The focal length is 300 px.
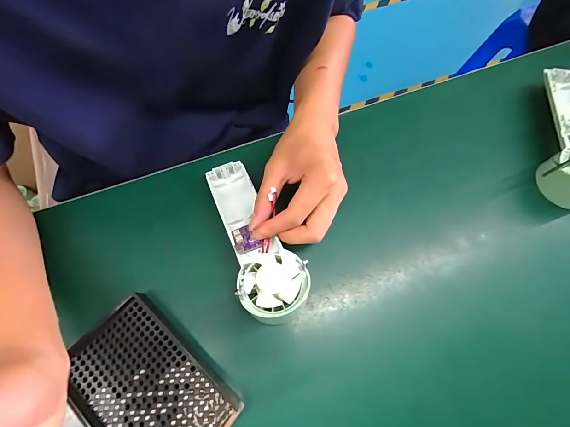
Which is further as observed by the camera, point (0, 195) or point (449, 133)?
point (449, 133)

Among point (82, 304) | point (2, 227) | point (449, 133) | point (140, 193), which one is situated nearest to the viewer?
point (2, 227)

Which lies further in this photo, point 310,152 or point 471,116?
point 471,116

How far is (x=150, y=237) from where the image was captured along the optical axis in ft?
1.130

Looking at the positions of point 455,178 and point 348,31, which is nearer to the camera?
point 455,178

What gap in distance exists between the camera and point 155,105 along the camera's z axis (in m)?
0.346

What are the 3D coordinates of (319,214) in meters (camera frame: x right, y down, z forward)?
(0.031, 0.001, 0.268)

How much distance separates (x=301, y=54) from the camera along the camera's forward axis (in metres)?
0.346

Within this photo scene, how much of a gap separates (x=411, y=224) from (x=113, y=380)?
12.80 inches

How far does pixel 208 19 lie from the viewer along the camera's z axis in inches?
10.73

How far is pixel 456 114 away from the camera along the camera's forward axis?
0.393m

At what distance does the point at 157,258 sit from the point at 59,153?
211mm

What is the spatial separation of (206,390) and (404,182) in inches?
11.79

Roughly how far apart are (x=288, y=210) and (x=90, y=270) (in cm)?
22.4

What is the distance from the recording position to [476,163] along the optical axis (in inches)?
13.69

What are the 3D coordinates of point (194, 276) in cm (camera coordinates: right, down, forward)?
(-10.5, 7.3, 34.8)

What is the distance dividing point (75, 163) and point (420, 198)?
0.443 m

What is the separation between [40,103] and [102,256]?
6.27 inches

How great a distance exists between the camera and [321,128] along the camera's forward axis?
0.294 metres

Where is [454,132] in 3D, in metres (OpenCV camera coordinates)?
(0.217, -0.104, 0.381)

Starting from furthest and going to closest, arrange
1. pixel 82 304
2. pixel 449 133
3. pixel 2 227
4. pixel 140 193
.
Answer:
pixel 449 133, pixel 140 193, pixel 82 304, pixel 2 227

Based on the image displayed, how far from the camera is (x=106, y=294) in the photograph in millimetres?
316

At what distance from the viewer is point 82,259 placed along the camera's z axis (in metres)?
0.312
